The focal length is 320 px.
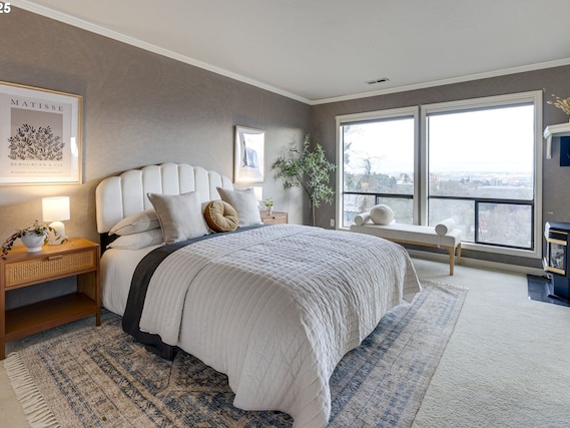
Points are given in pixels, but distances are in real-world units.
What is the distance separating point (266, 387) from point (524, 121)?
15.5ft

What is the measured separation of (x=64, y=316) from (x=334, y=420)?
2.22m

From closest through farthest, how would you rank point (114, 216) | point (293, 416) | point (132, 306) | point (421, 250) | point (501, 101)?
point (293, 416) < point (132, 306) < point (114, 216) < point (501, 101) < point (421, 250)

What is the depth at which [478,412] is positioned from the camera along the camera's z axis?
1.76m

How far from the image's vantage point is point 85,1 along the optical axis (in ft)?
8.54

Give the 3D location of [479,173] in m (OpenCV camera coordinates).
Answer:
(2.80, -0.58, 4.59)

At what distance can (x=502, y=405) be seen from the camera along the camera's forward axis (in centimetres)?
181

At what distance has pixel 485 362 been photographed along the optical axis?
2235mm

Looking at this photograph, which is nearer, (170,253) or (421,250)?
(170,253)

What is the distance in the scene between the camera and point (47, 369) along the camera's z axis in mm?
2098

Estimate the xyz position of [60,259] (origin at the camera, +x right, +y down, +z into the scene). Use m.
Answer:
(-1.76, 0.35, 2.50)

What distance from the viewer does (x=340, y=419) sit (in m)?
1.70

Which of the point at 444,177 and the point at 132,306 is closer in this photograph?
the point at 132,306

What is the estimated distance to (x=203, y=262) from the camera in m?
2.17

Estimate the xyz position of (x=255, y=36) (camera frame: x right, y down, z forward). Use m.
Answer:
(-0.30, -1.81, 3.24)

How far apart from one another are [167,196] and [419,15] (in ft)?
9.07

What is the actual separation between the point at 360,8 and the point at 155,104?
232cm

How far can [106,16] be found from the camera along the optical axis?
2.85 meters

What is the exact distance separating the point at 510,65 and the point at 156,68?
4355mm

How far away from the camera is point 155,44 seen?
11.4 feet

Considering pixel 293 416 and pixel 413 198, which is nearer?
pixel 293 416

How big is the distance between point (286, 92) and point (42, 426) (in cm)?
506

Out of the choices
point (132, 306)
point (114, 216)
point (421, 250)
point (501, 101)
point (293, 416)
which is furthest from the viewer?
point (421, 250)
